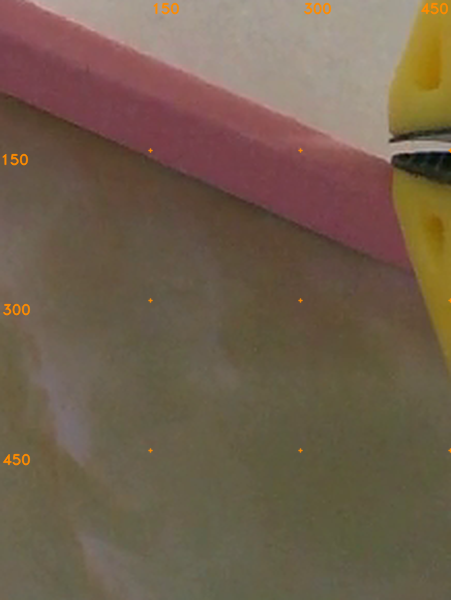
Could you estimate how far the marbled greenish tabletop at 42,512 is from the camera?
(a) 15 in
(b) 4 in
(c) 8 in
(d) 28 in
(b) 4 in
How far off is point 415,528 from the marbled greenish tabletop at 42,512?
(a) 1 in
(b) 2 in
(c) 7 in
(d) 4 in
(b) 2 in
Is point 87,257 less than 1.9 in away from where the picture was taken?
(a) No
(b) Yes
(a) No
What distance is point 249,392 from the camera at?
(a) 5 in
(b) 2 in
(a) 5 in
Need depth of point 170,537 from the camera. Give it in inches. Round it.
5 in
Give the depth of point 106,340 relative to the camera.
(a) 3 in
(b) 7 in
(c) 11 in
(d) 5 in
(d) 5 in
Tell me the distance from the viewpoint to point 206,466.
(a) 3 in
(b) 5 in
(b) 5 in
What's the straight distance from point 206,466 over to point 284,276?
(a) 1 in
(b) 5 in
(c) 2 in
(a) 1 in
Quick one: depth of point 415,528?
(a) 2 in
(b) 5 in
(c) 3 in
(b) 5 in
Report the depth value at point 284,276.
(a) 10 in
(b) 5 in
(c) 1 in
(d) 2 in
(b) 5 in
